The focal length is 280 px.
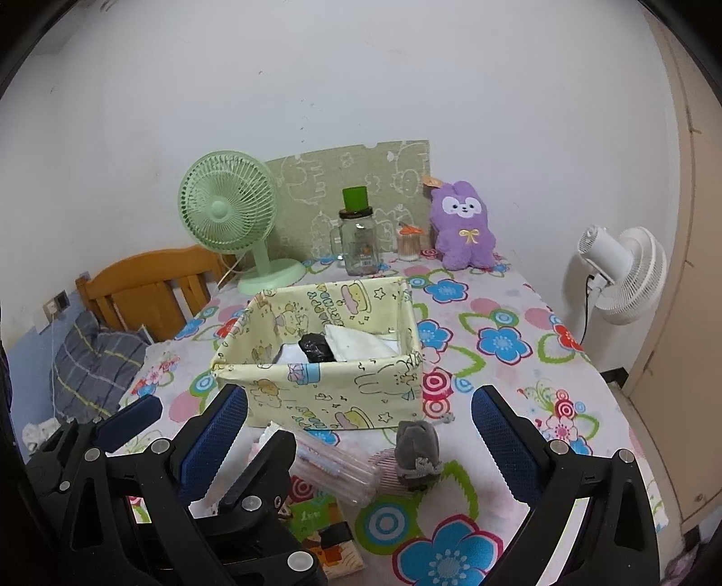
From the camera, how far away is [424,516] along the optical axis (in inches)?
6.93

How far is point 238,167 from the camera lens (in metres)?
0.417

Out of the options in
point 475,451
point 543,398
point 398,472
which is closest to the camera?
point 398,472

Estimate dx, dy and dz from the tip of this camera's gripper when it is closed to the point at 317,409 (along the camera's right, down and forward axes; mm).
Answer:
(-40, 57, 114)

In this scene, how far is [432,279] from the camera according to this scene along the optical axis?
536mm

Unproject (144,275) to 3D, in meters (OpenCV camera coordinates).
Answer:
(-0.746, -0.117, 0.750)

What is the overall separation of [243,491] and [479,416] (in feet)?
0.308

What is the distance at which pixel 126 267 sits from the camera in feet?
2.423

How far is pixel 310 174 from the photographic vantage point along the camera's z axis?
62.1 cm

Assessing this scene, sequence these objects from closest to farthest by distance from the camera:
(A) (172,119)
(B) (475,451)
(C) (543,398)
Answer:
(B) (475,451) → (C) (543,398) → (A) (172,119)

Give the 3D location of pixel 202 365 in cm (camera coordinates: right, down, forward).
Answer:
(-25.1, 9.1, 38.9)

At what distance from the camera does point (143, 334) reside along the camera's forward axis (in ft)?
2.726

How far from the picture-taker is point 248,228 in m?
0.481

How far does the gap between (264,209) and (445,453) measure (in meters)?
0.481

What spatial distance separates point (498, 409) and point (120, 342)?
3.710ft

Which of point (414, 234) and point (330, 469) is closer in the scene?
point (330, 469)

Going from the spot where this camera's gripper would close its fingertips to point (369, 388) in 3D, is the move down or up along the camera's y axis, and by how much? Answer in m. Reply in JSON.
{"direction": "down", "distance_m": 0.030}

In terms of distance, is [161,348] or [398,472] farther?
[161,348]

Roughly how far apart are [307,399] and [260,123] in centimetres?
66.0

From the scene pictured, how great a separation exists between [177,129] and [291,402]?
2.647ft

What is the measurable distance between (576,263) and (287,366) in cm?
88.7

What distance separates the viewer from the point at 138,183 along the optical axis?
0.614 m

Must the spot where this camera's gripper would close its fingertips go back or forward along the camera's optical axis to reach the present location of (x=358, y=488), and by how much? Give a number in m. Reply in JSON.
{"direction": "forward", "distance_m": 0.055}

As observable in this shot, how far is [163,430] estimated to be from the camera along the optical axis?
27.4 centimetres

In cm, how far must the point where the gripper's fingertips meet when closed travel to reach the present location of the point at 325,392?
11.2

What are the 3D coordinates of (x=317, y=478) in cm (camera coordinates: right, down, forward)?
(-3.3, 13.8, 19.3)
